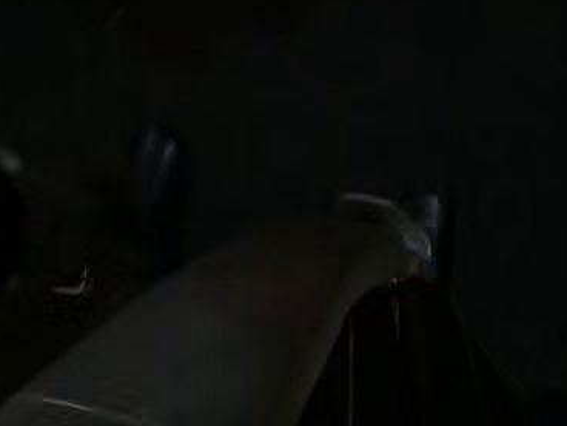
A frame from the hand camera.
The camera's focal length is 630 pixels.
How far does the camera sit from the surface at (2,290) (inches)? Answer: 13 in
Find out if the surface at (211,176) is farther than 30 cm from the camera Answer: yes
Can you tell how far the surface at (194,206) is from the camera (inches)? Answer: 28 in
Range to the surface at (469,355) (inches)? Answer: 3 in
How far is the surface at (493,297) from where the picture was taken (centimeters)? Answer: 62 cm
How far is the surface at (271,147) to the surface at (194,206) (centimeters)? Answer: 11 cm
